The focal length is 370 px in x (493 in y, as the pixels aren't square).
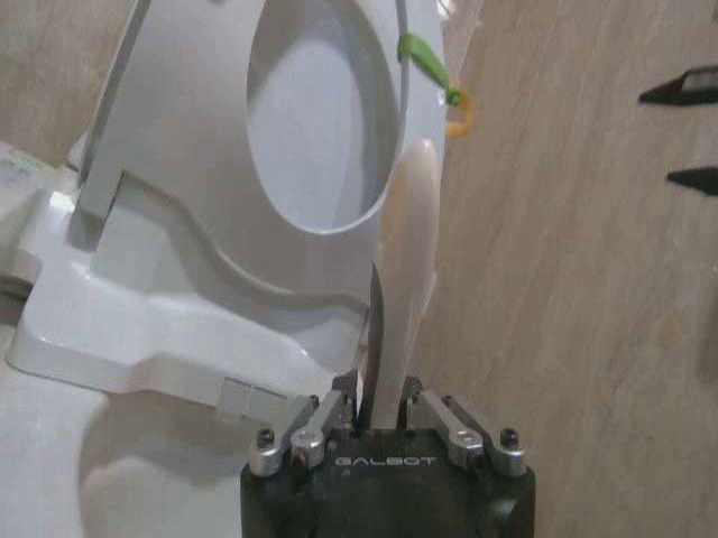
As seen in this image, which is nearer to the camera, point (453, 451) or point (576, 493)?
point (453, 451)

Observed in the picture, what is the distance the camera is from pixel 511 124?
0.868m

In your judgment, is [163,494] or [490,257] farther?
[490,257]

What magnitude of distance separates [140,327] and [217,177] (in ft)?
0.442

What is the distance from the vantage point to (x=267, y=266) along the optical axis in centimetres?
44.2

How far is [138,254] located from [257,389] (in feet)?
0.542

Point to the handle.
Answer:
[410, 213]

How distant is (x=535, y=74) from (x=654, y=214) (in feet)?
1.271

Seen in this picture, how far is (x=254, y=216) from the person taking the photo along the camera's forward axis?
0.406 metres

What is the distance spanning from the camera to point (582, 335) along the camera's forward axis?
0.629 m

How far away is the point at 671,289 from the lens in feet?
1.821

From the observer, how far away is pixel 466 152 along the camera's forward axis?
956 mm

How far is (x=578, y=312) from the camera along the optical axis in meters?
0.643

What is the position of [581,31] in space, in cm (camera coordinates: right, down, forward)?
(47.6, -39.7, 79.6)

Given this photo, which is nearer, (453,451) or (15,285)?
(453,451)

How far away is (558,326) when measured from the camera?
0.663m

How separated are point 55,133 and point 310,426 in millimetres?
709

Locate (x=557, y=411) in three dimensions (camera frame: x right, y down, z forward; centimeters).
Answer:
(33.3, 18.0, 62.9)
